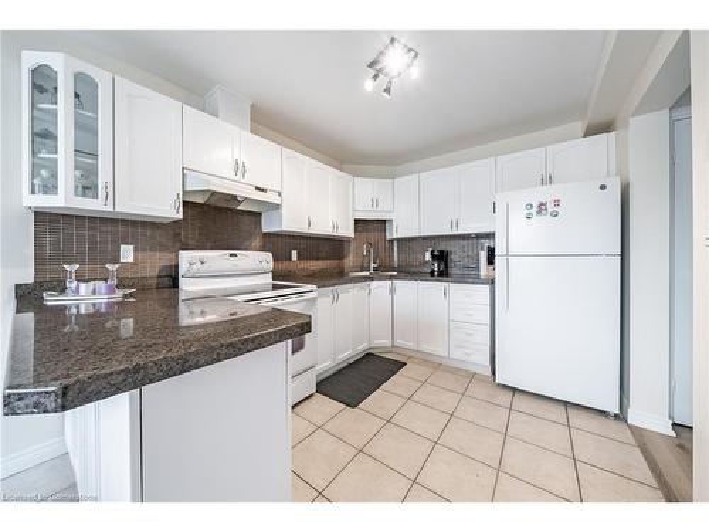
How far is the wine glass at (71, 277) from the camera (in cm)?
133.3
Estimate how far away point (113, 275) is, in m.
1.514
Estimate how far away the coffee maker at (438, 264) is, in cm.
317.8
